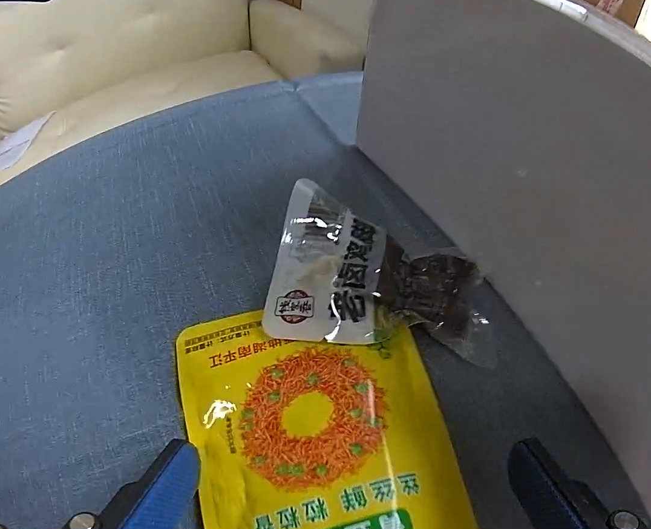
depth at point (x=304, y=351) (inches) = 4.9
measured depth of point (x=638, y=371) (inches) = 3.6
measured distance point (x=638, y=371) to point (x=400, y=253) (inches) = 4.1
